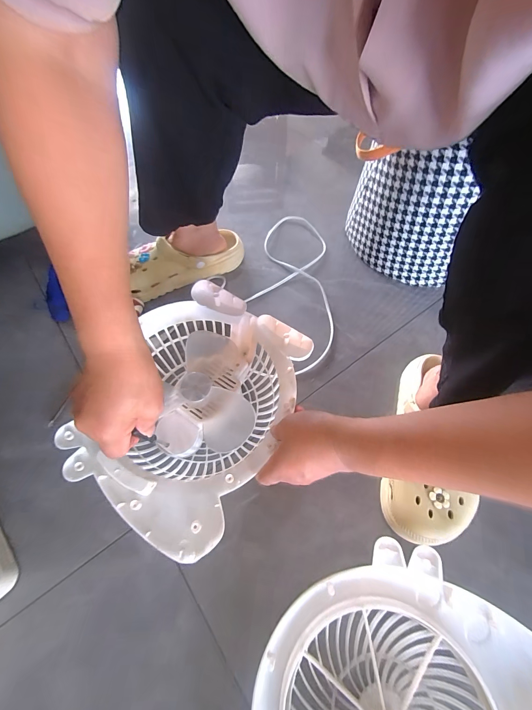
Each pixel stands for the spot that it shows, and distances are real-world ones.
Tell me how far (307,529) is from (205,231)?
465mm

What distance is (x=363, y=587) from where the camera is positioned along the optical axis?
1.002 ft

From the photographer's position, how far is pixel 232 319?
41.7 centimetres

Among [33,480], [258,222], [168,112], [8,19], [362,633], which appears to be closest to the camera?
[8,19]

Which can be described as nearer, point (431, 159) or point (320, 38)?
point (320, 38)

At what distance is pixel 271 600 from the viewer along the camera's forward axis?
341mm

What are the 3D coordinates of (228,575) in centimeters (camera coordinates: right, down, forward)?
(-4.4, 26.1, 35.8)

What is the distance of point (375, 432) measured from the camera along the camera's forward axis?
8.87 inches

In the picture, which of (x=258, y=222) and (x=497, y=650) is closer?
(x=497, y=650)

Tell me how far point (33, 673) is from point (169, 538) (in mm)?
207

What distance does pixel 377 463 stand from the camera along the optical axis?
0.21 meters

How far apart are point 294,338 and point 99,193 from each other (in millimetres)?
256

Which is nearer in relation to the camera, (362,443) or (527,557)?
(362,443)

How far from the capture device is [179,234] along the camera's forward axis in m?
0.48

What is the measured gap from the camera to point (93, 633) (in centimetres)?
32.8

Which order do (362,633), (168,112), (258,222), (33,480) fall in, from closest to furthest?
1. (168,112)
2. (362,633)
3. (33,480)
4. (258,222)

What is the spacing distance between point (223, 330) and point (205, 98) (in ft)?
0.83

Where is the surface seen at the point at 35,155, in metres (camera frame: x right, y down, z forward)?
(-0.155, -0.134, 0.203)

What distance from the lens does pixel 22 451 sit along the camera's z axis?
42.4 cm

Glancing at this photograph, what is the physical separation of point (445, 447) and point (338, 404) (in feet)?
0.85

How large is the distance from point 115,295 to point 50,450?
0.31 metres

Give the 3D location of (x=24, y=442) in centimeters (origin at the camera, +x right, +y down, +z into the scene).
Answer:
(-34.4, 12.4, 42.9)

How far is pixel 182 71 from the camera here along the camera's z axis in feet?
0.78
